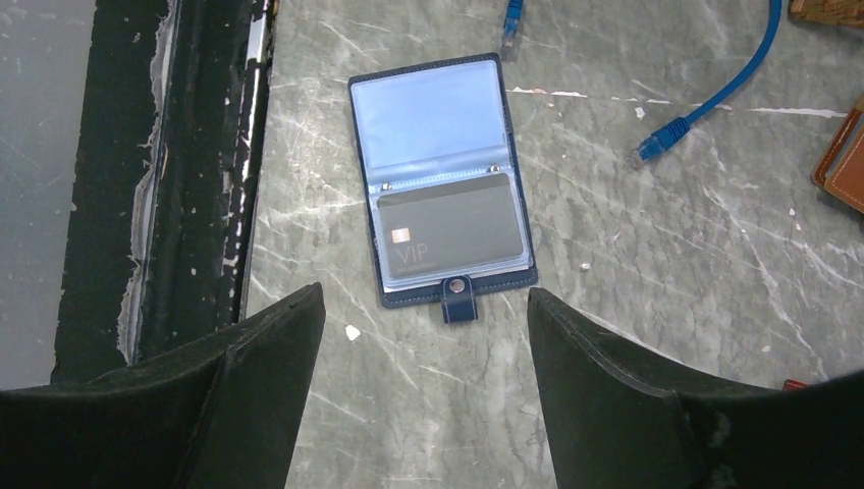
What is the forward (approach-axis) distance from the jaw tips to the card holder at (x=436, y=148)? ~5.8 in
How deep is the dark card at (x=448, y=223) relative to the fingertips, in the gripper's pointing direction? ~4.3 in
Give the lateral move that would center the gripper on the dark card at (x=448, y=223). right 0.4 in
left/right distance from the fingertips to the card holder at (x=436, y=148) right 0.1 in
